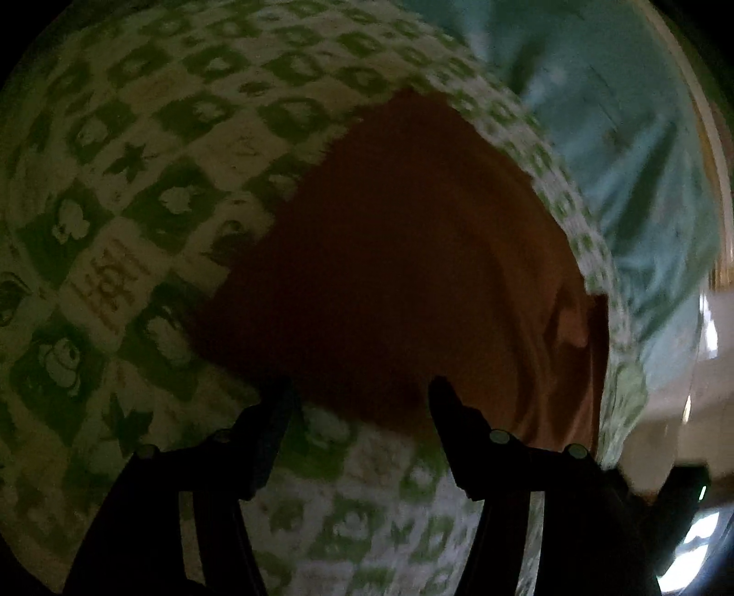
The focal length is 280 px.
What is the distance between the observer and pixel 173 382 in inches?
4.58

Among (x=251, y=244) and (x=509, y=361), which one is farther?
(x=509, y=361)

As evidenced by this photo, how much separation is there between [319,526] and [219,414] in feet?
0.356

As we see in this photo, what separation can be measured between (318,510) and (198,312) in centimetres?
14.7

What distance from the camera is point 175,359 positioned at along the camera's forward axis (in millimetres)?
119

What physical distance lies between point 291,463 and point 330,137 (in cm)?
21.5

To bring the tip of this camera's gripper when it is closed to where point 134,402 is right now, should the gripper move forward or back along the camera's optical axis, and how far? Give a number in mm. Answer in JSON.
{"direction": "back", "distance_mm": 28}

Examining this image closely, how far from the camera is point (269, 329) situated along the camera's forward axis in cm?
14.5

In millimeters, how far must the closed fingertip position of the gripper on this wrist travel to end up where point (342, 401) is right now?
42

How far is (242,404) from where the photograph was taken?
13.2 centimetres

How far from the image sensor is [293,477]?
14.6cm

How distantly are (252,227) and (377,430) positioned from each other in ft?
0.494

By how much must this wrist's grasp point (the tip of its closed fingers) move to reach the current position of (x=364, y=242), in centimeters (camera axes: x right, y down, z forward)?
(0.1, -7.4, 4.1)

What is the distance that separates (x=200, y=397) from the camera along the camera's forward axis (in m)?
0.122

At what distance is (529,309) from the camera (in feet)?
0.752

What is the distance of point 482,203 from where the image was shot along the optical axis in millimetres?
213

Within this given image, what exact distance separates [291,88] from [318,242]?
0.418 feet

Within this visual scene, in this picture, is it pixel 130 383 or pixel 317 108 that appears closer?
pixel 130 383

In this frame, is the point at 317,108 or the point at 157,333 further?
the point at 317,108

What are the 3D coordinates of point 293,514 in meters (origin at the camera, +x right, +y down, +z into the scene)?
(-0.045, 0.134, 0.143)

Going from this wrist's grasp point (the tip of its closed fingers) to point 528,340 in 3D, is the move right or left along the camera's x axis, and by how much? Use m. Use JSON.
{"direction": "right", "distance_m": 0.150}

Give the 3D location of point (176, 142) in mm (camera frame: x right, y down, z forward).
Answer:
(-112, -98, 120)

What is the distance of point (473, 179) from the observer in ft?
0.693

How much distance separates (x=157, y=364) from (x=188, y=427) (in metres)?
0.036

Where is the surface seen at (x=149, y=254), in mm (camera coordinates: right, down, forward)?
(-111, -27, 115)
